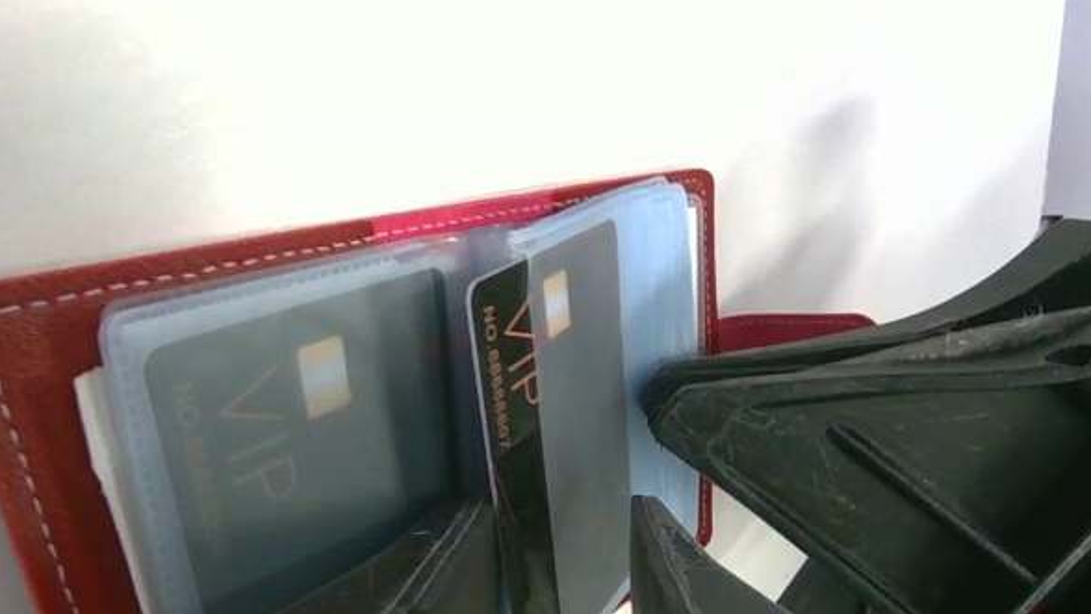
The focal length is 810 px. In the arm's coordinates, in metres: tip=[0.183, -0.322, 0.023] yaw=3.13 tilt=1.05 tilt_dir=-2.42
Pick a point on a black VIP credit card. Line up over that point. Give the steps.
Black VIP credit card: pixel (529, 464)
Going straight down, the gripper lands at: (539, 500)
Offset right in the image ≈ -0.003 m
Offset up in the image ≈ 0.008 m
Image right, in the arm's axes = (cos(yaw), sin(yaw)) = (cos(3.13), sin(3.13)) = (-1.000, 0.012)
Image up, in the arm's axes = (-sin(yaw), cos(yaw)) = (-0.012, -1.000)
Move = offset right * image right + offset up * image up = -0.003 * (-1.000, 0.012) + 0.008 * (-0.012, -1.000) = (0.003, -0.008) m
Goal = tip + move = (0.183, -0.322) + (0.003, -0.008) = (0.186, -0.330) m
Length of the move = sqrt(0.003^2 + (-0.008)^2) = 0.009 m
Lined up before moving (within 0.02 m)? 0.009 < 0.02, so yes
